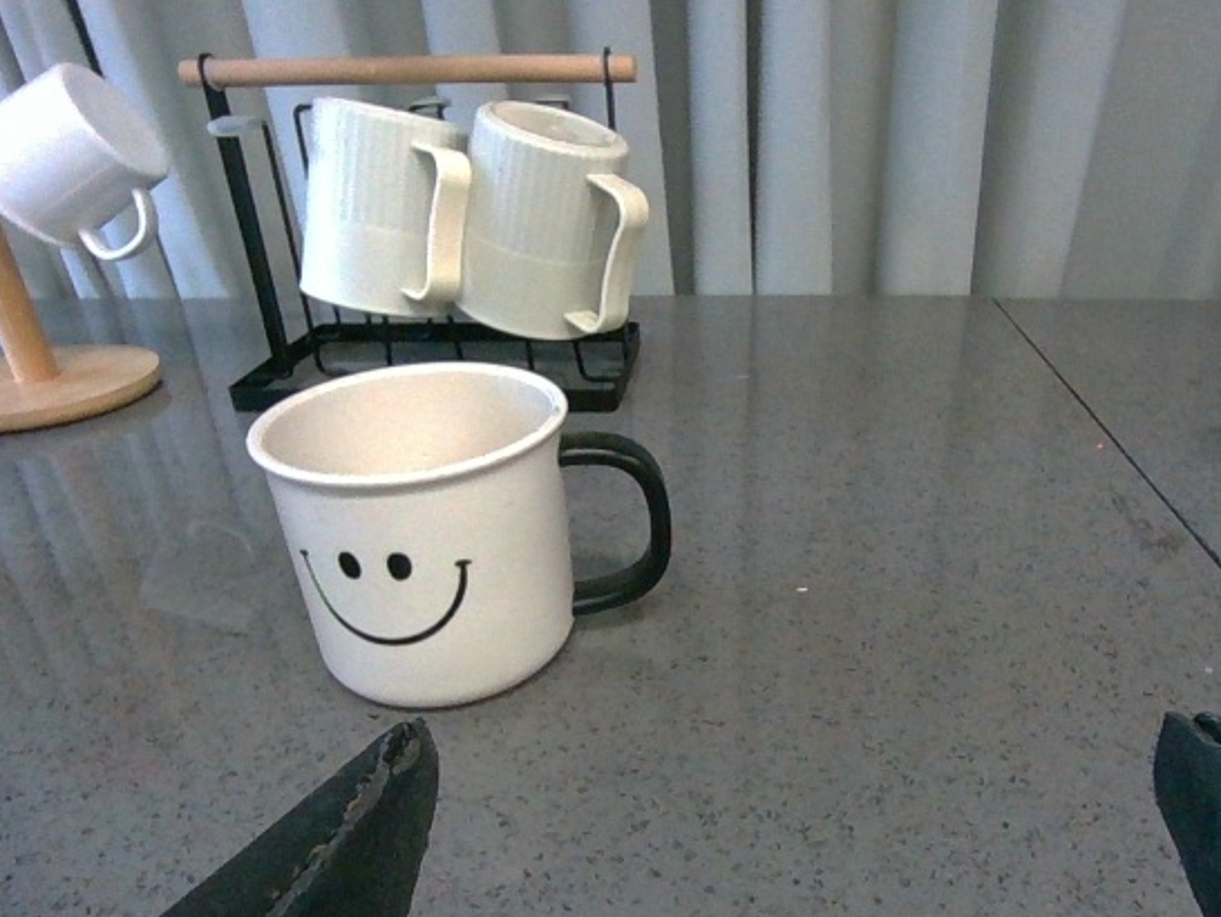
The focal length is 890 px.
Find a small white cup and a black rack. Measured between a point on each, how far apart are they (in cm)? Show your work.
Small white cup: at (72, 157), depth ≈ 46.0 cm
Black rack: at (593, 365), depth ≈ 57.4 cm
Difference in the image plane ≈ 27.3 cm
Depth difference = 57.4 − 46.0 = 11.4 cm
Total distance = √(difference in the image plane² + depth difference²) = √(27.3² + 11.4²) = 29.6 cm
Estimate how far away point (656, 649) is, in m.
0.317
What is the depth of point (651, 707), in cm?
29.0
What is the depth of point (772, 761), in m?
0.267
